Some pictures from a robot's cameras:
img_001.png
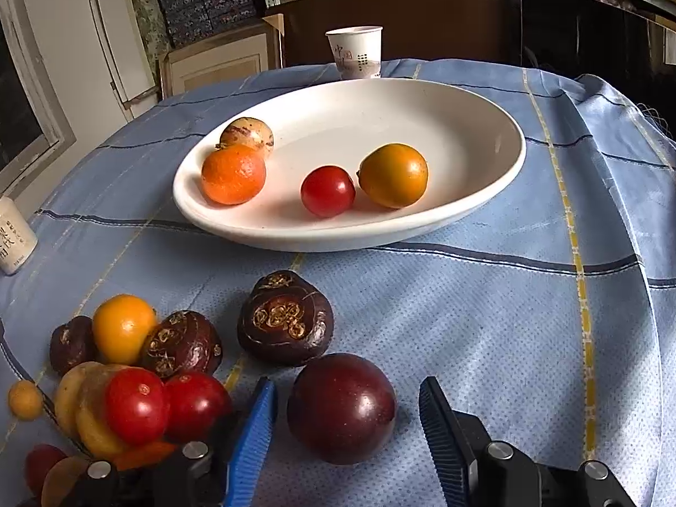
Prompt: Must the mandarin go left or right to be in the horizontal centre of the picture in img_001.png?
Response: right

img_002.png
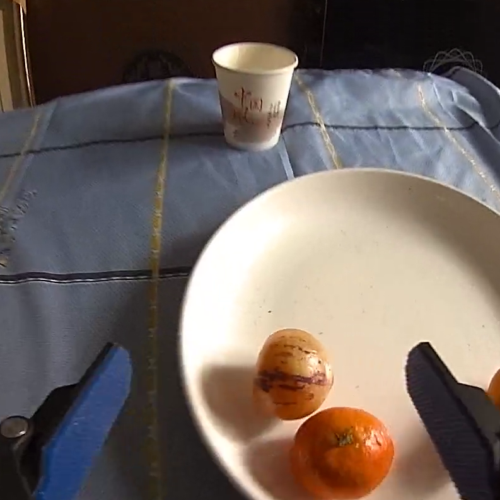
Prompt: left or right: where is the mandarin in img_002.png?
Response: right

